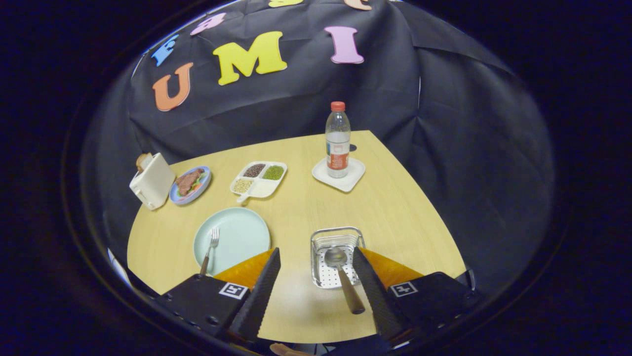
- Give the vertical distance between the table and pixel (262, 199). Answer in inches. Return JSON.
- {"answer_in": 0.0}
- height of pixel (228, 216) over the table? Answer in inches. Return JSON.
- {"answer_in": 0.7}
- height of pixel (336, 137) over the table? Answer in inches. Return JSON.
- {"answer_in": 5.7}
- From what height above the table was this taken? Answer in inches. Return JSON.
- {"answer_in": 11.9}
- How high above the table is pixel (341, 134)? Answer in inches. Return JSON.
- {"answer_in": 6.0}
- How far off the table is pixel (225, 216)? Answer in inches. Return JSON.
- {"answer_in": 0.8}
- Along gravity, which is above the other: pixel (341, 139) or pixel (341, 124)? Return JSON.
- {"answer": "pixel (341, 124)"}
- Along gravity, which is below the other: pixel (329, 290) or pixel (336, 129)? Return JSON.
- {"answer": "pixel (329, 290)"}
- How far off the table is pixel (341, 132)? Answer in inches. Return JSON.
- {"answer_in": 6.2}
